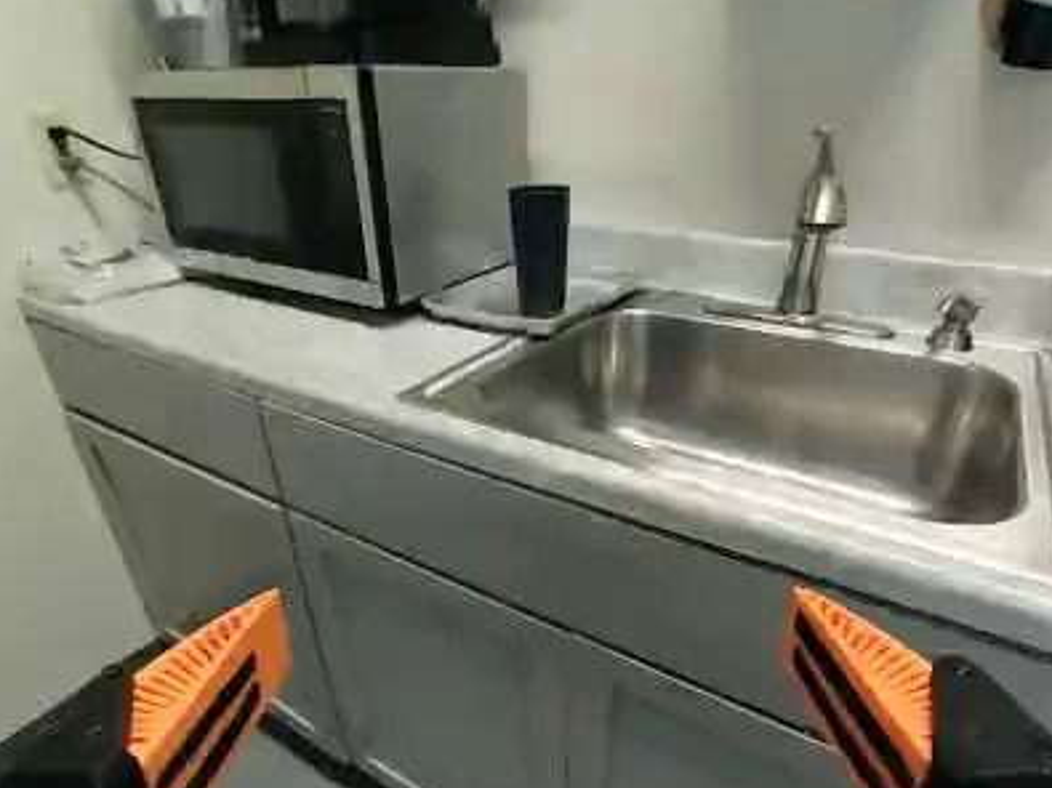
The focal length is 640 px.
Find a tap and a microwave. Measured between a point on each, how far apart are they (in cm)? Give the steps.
Tap: pixel (960, 310), depth ~ 78.9 cm
Microwave: pixel (350, 185), depth ~ 81.5 cm
Offset in the image plane ~ 78.9 cm
Depth offset = 81.5 - 78.9 = 2.6 cm
Total distance = sqrt(offset in the image plane**2 + depth offset**2) = sqrt(78.9**2 + 2.6**2) = 78.9 cm
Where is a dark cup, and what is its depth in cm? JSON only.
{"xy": [539, 203], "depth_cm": 87.4}
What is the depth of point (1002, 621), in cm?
43.8
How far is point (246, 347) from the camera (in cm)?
86.9
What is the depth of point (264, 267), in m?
0.979
